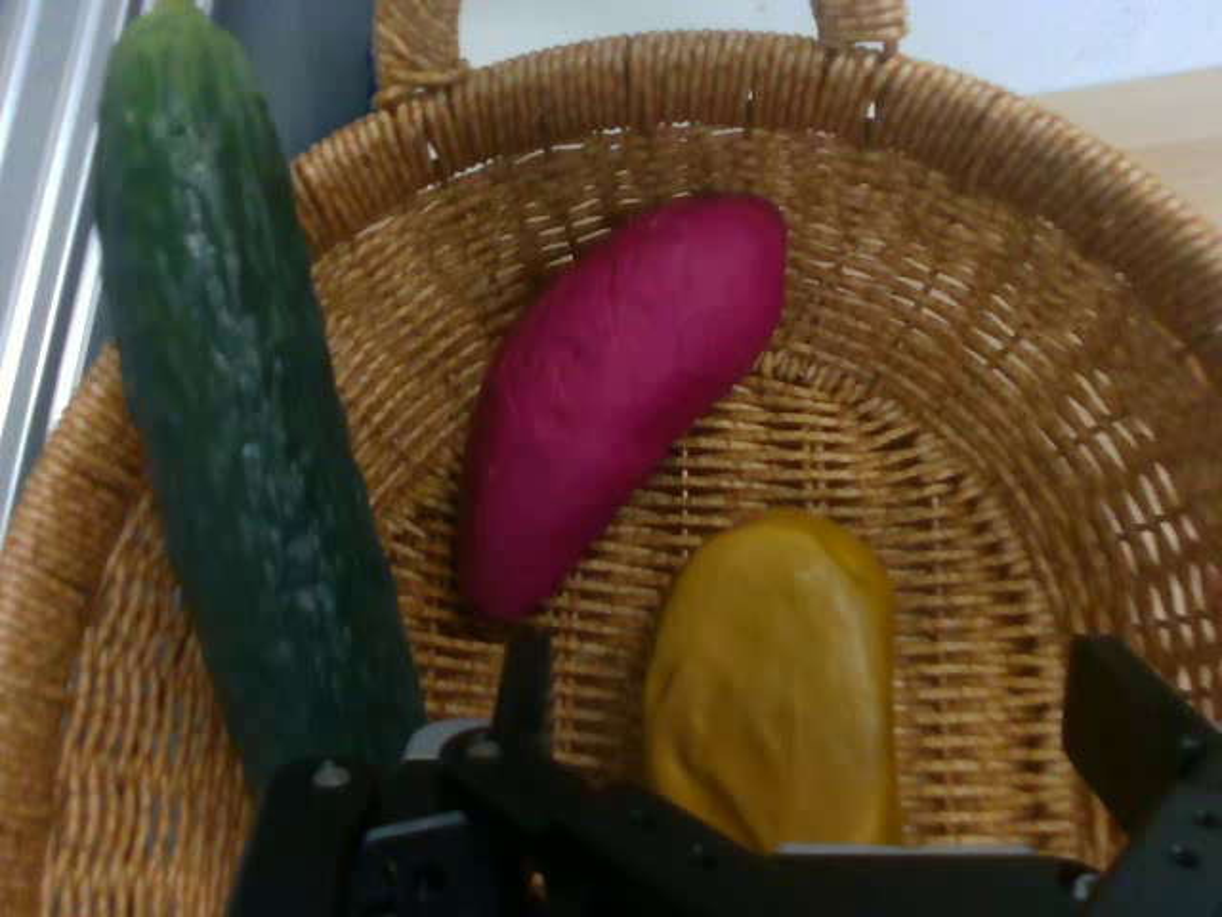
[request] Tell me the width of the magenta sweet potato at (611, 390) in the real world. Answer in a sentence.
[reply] The physical width of the magenta sweet potato at (611, 390) comes out to 4.5 cm.
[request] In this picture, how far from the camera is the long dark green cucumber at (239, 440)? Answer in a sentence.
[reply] The distance between the lens and the long dark green cucumber at (239, 440) is 21.0 cm.
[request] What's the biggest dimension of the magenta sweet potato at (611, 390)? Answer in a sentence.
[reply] The overall length of the magenta sweet potato at (611, 390) works out to 10.4 cm.
